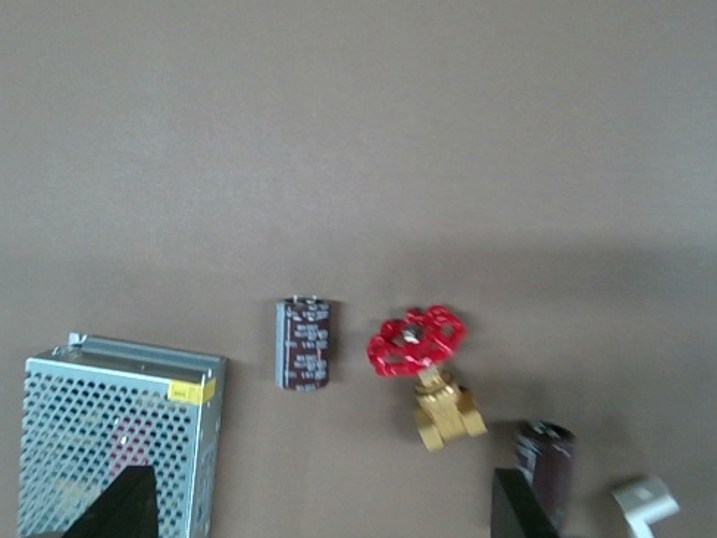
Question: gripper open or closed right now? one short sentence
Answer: The gripper is open, with its fingers spread wide apart.

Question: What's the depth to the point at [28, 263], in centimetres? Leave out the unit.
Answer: 33.8

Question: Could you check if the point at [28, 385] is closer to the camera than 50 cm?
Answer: Yes.

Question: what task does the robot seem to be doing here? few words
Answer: Picking up or sorting hardware parts

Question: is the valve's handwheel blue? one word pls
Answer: No

